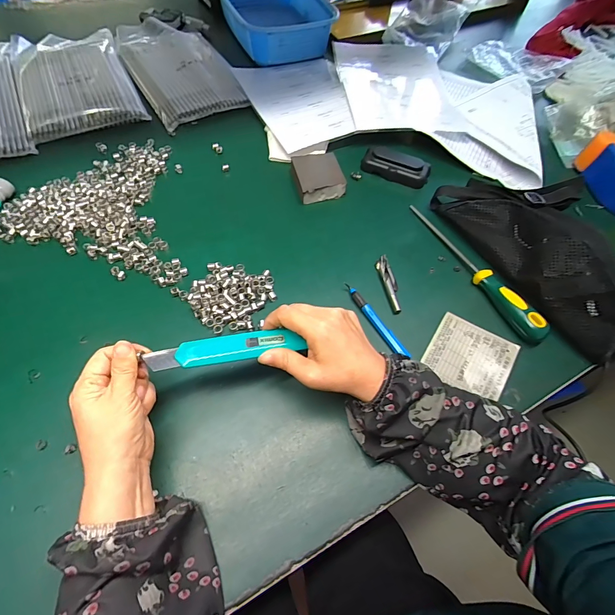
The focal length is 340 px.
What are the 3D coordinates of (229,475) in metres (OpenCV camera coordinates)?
(-0.074, 0.161, 0.323)

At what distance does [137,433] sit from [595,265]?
0.502m

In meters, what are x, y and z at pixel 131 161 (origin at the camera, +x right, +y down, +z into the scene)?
(-0.276, -0.228, 0.530)

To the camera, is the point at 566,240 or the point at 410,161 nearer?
the point at 566,240

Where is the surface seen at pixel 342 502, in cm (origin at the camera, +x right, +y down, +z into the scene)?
(3.3, 18.2, 31.6)

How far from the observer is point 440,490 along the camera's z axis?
0.316 m

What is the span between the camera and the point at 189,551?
0.927 ft

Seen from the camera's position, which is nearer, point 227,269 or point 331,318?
point 331,318

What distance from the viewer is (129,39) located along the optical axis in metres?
0.704

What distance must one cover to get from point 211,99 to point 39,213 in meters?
0.352

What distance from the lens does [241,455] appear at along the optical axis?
0.332m

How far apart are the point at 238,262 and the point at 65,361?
22.5 cm

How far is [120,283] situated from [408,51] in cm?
79.2

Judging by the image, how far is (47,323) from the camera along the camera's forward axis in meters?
0.391

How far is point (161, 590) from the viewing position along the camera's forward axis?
0.823ft

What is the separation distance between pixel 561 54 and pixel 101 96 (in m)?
0.986

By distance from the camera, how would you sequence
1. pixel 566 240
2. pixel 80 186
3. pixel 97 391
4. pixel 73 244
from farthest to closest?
1. pixel 80 186
2. pixel 73 244
3. pixel 566 240
4. pixel 97 391

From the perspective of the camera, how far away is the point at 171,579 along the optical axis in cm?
26.7

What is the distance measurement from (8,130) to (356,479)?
2.382ft

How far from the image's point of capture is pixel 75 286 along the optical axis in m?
0.416

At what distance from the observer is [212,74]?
0.648m

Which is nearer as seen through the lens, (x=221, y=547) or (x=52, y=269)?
(x=221, y=547)

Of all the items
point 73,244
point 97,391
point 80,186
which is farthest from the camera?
point 80,186
